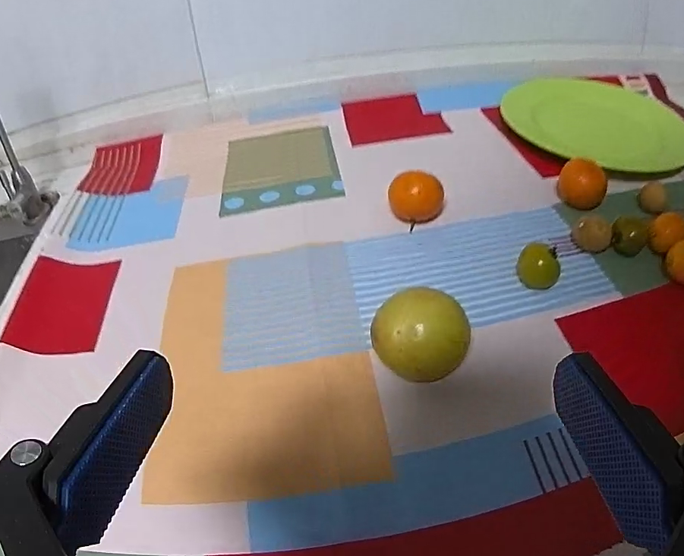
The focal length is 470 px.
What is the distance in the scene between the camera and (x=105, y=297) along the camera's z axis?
0.32 m

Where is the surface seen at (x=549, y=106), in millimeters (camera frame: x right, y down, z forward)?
(231, -186, 457)

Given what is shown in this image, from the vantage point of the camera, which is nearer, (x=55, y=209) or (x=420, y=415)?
(x=420, y=415)

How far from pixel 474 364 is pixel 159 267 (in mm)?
235

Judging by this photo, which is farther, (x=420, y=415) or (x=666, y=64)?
(x=666, y=64)

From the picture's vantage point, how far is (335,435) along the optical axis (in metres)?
0.23

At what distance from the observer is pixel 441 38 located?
0.48 meters

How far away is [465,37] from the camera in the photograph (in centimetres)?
47.8

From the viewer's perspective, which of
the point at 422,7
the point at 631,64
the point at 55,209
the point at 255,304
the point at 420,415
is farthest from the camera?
the point at 631,64

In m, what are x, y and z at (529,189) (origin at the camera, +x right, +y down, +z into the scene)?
(0.157, -0.072, 0.363)

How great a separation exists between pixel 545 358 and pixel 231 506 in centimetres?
18.2

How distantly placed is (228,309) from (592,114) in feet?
1.42

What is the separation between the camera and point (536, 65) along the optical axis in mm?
491

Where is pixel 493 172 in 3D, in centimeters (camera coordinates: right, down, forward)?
(13.2, -9.0, 38.6)

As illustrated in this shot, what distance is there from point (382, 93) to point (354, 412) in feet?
1.25

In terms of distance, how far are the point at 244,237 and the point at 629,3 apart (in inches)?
22.44

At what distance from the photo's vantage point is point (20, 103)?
0.45m

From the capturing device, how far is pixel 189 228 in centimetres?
36.9

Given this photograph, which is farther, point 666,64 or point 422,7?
point 666,64

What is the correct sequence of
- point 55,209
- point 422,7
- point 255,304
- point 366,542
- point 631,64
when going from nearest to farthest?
1. point 366,542
2. point 255,304
3. point 55,209
4. point 422,7
5. point 631,64

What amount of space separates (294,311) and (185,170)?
0.772 feet

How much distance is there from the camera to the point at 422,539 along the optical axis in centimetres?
18.1

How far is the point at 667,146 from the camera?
0.38m
